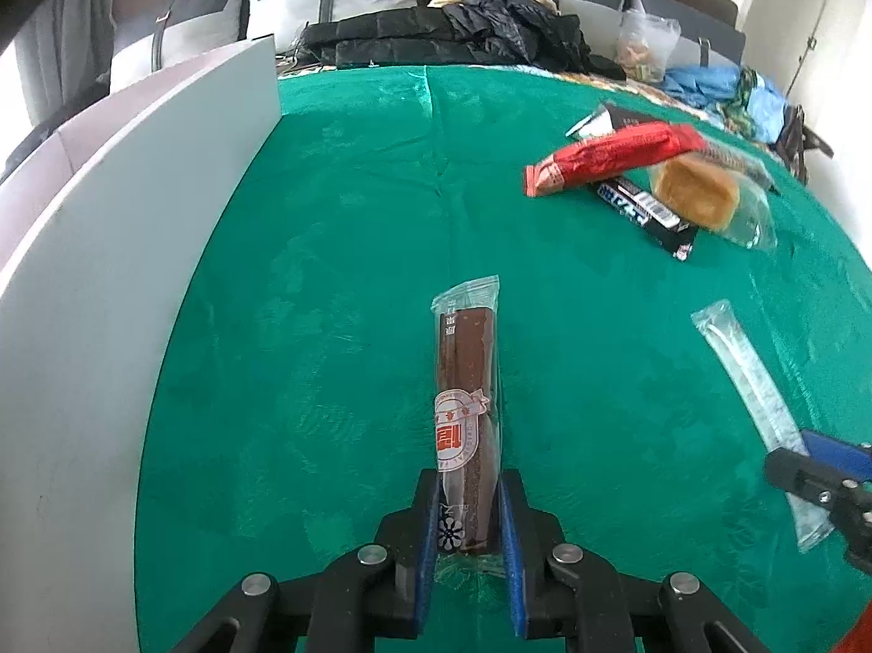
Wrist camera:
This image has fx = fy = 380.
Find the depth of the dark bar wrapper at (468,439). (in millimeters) roughly 126 mm
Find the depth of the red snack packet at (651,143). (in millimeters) roughly 193 mm
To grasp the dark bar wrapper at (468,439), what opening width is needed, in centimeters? roughly 2.1 cm
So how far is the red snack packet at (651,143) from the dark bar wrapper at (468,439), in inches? roughly 8.7 in
